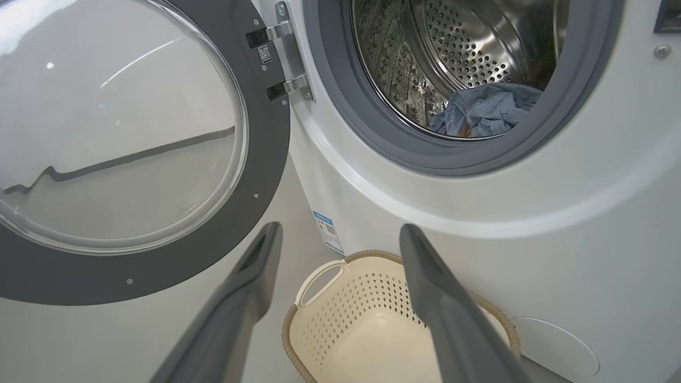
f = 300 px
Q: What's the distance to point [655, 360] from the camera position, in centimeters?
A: around 27.7 cm
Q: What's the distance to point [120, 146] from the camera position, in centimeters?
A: around 34.8 cm
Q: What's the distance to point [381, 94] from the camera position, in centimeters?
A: around 44.1 cm
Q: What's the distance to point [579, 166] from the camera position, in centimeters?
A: around 25.3 cm
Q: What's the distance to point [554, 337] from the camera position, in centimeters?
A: around 35.3 cm
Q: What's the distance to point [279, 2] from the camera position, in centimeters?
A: around 37.7 cm
